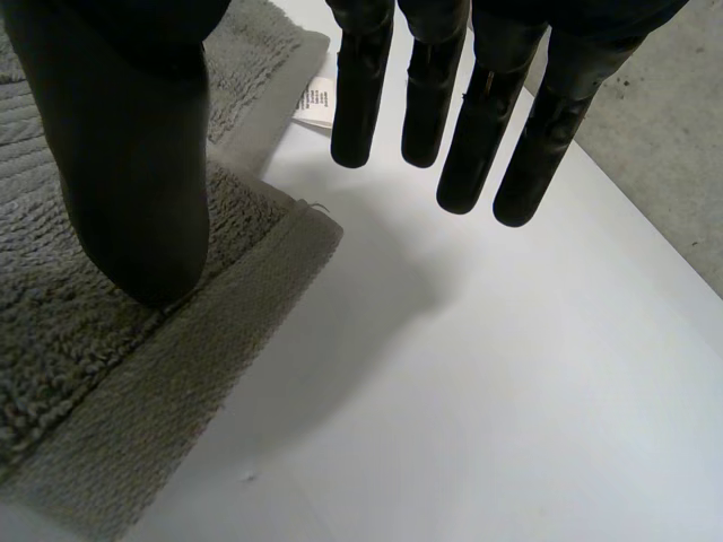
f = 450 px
Query: How far does the white label @ (314, 102) lie from the point of view of this shot?
A: 948 mm
B: 461 mm
C: 109 mm
D: 224 mm
Result: D: 224 mm
Query: Distance of the point at (591, 462) relative to the white label @ (314, 102)?
A: 210 mm
B: 98 mm
C: 45 mm
Result: A: 210 mm
Query: depth from camera for the point at (315, 108)
A: 129 mm
B: 222 mm
C: 383 mm
Result: B: 222 mm
Query: Is the point at (401, 484) more distant from the camera than 330 mm?
A: Yes
B: No
Result: B: No
Query: I'm trying to figure out if the point at (591, 462) or the point at (242, 213) is closer to the camera. Which?
A: the point at (242, 213)
B: the point at (591, 462)
Result: A: the point at (242, 213)
